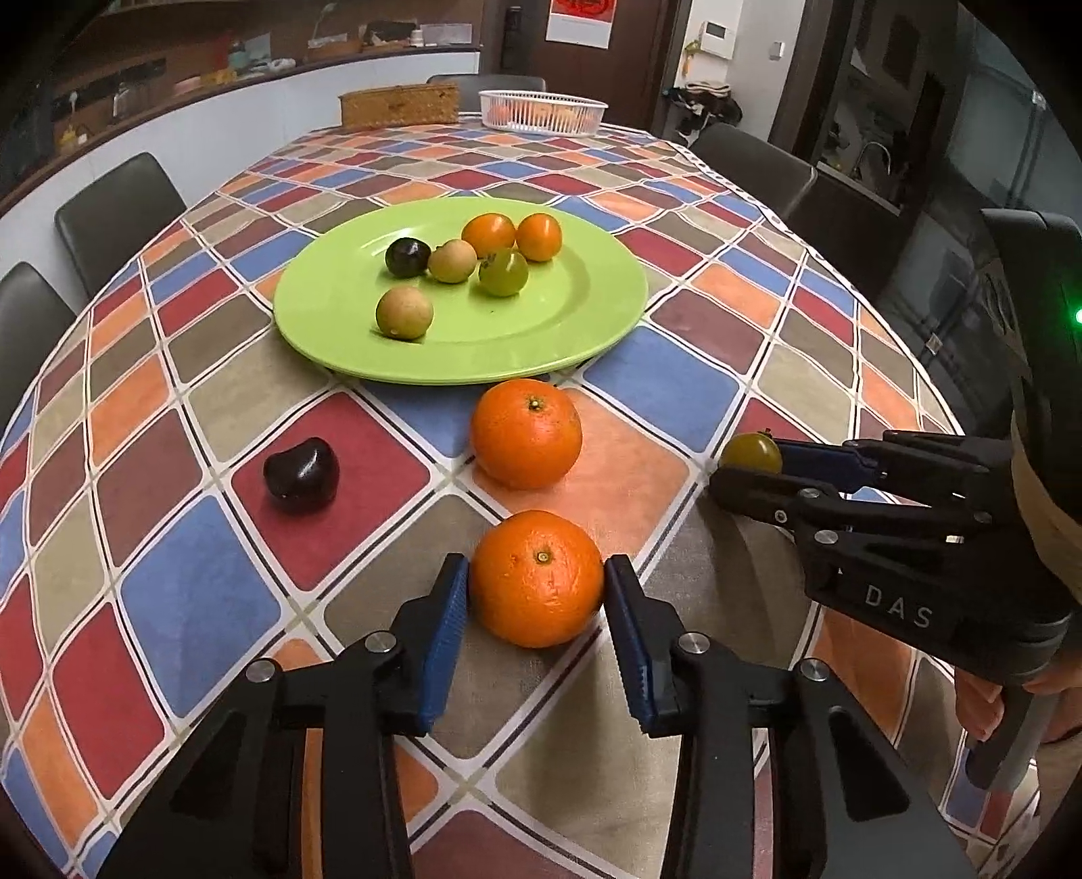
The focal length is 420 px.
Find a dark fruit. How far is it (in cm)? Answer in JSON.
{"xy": [302, 474], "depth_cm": 12.7}
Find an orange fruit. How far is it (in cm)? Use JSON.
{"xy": [535, 568], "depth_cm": 10.3}
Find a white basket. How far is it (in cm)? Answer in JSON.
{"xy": [505, 111], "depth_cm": 58.6}
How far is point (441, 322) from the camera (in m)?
0.203
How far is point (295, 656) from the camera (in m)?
0.108
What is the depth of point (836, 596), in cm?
7.9
